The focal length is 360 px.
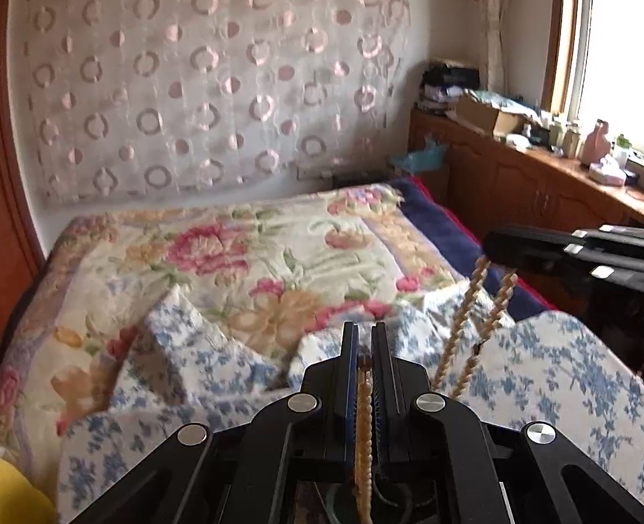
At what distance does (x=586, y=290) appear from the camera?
0.101 m

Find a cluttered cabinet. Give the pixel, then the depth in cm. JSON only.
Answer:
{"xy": [538, 175], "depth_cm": 130.7}

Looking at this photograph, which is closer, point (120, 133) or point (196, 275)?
point (196, 275)

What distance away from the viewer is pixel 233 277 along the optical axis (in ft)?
3.243

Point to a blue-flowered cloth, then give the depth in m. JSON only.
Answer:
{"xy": [566, 373], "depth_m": 0.351}

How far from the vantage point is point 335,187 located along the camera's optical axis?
2.209 metres

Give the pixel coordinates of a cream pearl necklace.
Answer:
[462, 317]

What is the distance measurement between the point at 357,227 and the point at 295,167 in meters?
1.027

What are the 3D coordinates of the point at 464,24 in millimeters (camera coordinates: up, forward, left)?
(1589, 1840, -908)

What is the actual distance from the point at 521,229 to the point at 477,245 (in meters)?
1.066

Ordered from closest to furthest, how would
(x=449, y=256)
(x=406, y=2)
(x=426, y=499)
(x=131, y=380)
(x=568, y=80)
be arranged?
(x=426, y=499)
(x=131, y=380)
(x=449, y=256)
(x=568, y=80)
(x=406, y=2)

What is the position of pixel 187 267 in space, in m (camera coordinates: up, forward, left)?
(-0.020, 1.028, 0.410)

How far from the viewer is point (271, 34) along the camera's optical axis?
5.333 feet

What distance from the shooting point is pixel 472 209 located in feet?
5.817

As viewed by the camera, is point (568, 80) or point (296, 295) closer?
point (296, 295)

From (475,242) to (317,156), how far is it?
125.0 cm

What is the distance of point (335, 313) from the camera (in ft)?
2.808

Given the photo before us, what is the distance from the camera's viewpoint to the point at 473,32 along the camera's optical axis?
180.3 cm

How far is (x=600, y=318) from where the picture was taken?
8.9cm

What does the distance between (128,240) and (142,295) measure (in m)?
0.317
